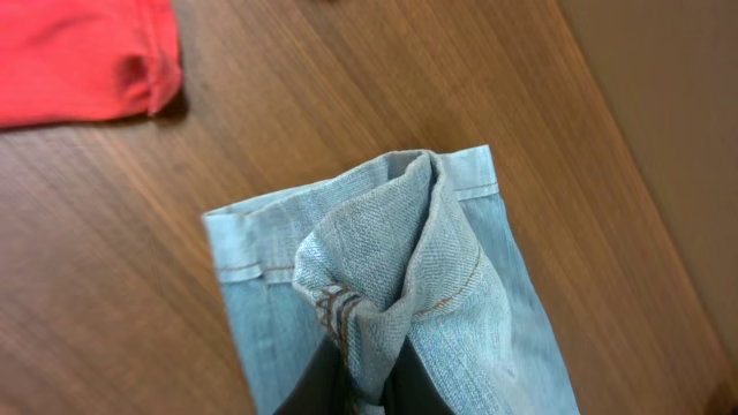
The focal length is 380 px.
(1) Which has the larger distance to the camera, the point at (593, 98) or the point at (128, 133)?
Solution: point at (593, 98)
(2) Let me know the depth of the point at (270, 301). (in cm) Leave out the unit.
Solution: 18.4
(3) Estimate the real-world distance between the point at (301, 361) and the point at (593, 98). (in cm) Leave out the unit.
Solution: 35.8
